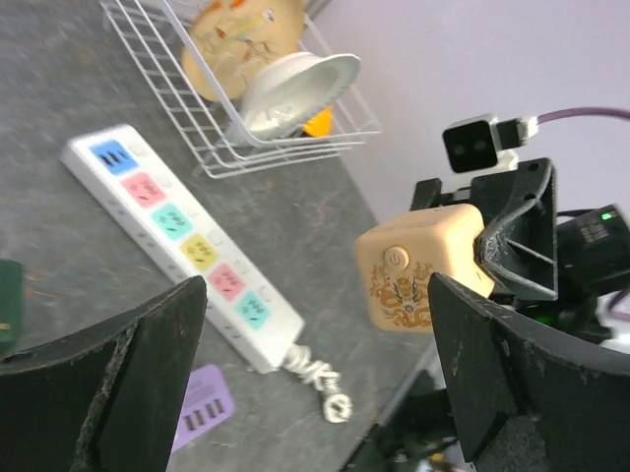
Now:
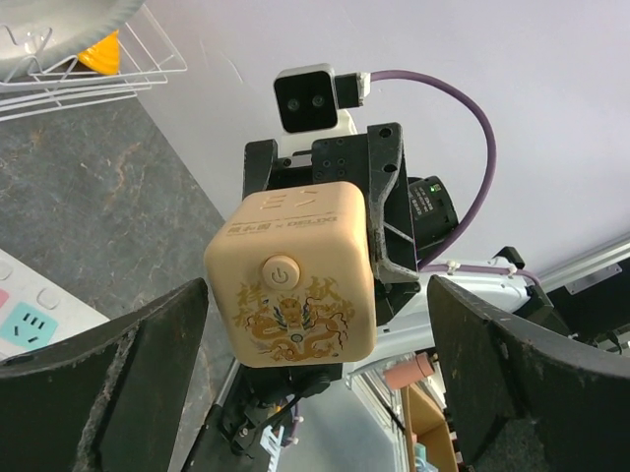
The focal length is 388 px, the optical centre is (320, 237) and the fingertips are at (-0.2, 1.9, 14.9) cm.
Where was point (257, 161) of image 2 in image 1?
[422, 195]
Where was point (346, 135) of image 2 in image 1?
[502, 171]
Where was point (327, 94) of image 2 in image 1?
[487, 139]
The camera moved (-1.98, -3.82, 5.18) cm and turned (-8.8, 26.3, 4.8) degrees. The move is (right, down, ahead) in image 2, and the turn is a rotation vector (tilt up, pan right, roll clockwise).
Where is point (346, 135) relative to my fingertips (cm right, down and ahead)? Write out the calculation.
Match in image 1: (502, 171)
Lens distortion: too large to triangulate
Depth by eye: about 27.9 cm
Right of the camera = (x - centre x) * depth / focal length = (346 - 320) * 27.9 / 388 = 1.9 cm
Down from the camera = (y - centre y) * depth / focal length = (135 - 237) * 27.9 / 388 = -7.3 cm
From the fingertips = (right, down, depth) - fingertips = (1.9, -7.3, 27.9) - (-0.2, 1.9, 14.9) = (2.1, -9.2, 13.0) cm
Would the fingertips close on that exact spot? no
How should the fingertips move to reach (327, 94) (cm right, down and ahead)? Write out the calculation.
Match in image 1: (487, 139)
Lens distortion: too large to triangulate
Depth by eye: about 26.8 cm
Right of the camera = (x - centre x) * depth / focal length = (327 - 320) * 26.8 / 388 = 0.5 cm
Down from the camera = (y - centre y) * depth / focal length = (94 - 237) * 26.8 / 388 = -9.9 cm
From the fingertips = (right, down, depth) - fingertips = (0.5, -9.9, 26.8) - (-0.2, 1.9, 14.9) = (0.7, -11.8, 11.9) cm
Would the fingertips close on that exact spot? no
